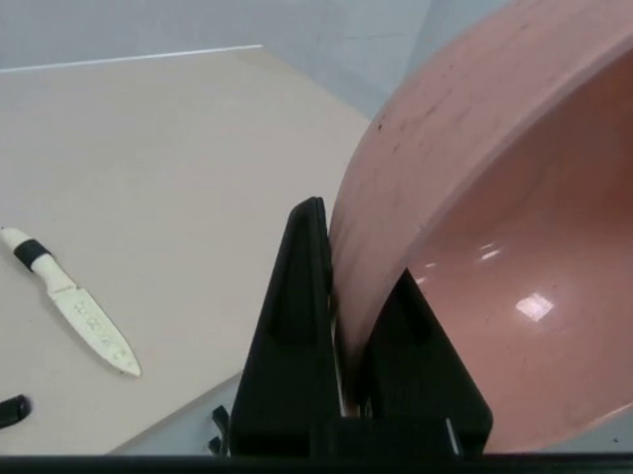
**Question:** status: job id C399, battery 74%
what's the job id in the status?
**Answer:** the job id is C399.

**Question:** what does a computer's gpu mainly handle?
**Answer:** graphics and parallel math

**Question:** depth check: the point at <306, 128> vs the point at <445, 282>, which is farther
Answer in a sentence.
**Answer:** I'd go with the point at <306, 128>.

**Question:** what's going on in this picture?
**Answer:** a black gripper is holding the rim of a shiny pink dish or bowl, with a white knife lying on a pale tabletop nearby.

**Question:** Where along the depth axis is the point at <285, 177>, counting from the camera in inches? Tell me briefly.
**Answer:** Looks like 22.8 inches.

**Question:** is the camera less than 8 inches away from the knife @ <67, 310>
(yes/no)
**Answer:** no

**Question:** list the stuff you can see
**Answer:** pink dish or bowl, black gripper, white knife, pale tabletop, small black object at the left edge

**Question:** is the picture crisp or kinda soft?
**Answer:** a bit soft

